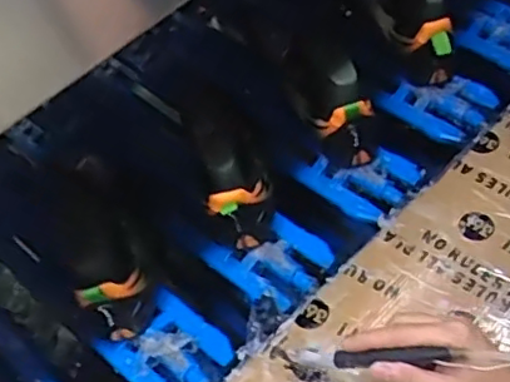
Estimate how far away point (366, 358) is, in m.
0.567
